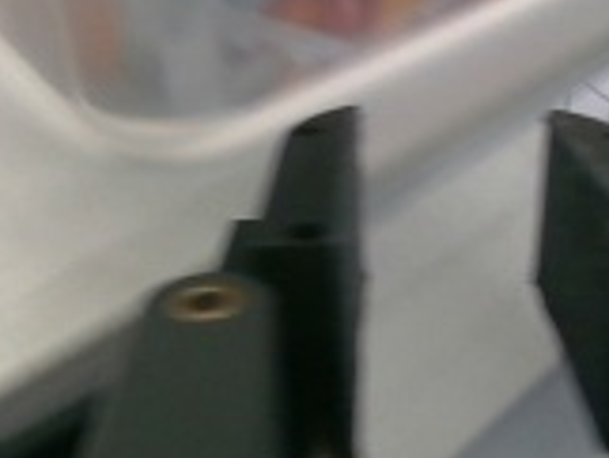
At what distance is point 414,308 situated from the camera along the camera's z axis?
1.145ft

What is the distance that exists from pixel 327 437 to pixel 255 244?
0.073ft

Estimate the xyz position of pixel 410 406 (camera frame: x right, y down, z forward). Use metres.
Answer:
(0.042, 0.069, 0.319)

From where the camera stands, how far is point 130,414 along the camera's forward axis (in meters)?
0.07

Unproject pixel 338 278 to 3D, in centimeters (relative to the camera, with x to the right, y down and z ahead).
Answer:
(0.4, 0.5, 8.6)

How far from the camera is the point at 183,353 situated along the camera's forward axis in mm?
73

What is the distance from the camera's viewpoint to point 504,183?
400 millimetres

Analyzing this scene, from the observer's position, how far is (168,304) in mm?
81

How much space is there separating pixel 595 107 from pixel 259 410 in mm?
442

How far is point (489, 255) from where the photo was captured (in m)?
0.37

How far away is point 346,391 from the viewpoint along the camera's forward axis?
89 millimetres

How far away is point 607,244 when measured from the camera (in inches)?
3.43

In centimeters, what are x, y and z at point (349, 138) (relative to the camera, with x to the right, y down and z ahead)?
(0.7, -1.3, 11.6)

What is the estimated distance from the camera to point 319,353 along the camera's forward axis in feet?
0.28

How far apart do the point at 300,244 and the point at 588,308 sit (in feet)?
0.12
